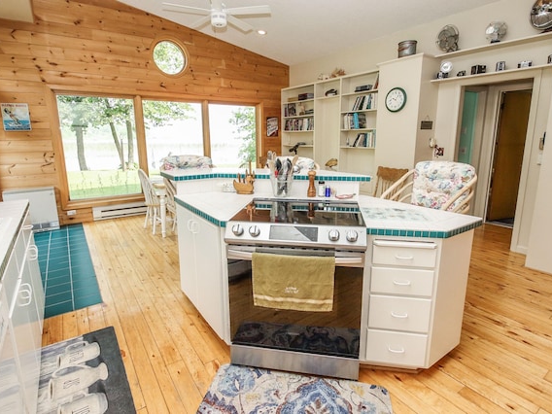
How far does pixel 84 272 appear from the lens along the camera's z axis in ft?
10.8

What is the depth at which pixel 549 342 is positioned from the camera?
208cm

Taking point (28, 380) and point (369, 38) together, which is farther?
point (369, 38)

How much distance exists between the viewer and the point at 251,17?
4.74 m

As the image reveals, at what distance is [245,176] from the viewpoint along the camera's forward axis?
257 cm

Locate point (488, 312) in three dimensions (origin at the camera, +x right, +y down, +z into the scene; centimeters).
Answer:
(161, 80, 243)

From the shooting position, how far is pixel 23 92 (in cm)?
453

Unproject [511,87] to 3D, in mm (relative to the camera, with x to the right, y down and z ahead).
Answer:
(3204, -1617, 4346)

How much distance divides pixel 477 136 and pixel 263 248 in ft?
14.7

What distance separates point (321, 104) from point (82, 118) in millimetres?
3964

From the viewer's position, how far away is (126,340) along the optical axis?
219cm

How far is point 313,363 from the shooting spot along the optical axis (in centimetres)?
178

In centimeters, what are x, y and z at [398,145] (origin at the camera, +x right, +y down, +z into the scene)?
(169, -85, 444)

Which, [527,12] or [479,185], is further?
[479,185]

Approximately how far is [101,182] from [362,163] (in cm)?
435

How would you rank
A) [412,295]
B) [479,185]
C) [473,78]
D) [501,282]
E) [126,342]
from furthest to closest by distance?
[479,185], [473,78], [501,282], [126,342], [412,295]

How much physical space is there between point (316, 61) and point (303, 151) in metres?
1.71

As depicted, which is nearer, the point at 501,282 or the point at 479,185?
the point at 501,282

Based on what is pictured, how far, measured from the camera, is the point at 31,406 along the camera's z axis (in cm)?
140

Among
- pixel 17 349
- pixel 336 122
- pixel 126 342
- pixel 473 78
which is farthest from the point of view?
pixel 336 122

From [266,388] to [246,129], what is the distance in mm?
5656

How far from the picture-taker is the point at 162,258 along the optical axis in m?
3.60

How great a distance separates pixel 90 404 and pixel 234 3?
4.71 meters
